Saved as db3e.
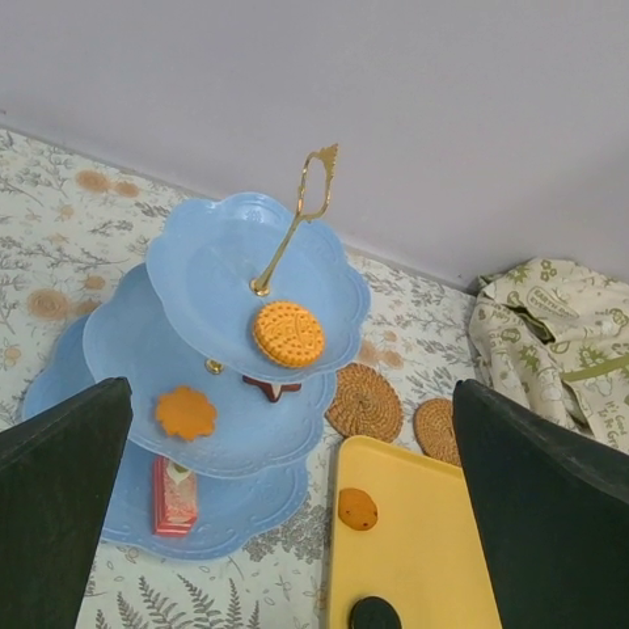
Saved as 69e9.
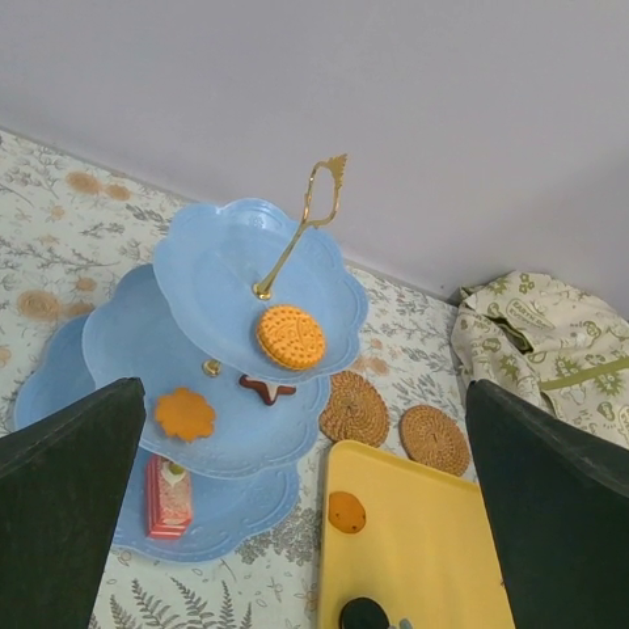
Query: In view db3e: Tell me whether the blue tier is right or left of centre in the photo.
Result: left
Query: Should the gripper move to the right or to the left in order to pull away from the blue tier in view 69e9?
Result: right
